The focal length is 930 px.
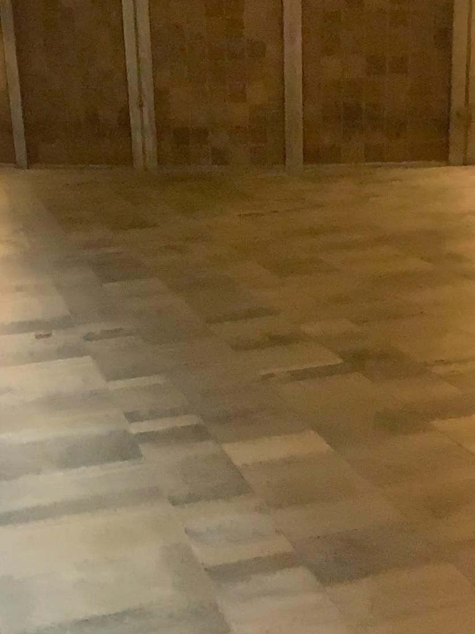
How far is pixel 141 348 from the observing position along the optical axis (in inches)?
188

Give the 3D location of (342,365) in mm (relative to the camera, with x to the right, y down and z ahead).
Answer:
(501, 232, 4450)

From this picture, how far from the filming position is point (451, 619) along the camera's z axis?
253cm

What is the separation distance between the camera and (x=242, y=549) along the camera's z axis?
2894 mm

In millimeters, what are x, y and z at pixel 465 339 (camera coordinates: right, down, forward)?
(1143, 113, 4725)

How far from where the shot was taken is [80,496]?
3260 mm

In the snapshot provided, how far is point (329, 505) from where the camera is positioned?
3.15m

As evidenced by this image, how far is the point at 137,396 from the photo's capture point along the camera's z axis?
4.17m

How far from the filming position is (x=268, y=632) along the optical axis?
2479mm

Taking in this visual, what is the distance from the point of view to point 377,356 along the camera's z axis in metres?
4.54

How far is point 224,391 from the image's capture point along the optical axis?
165 inches
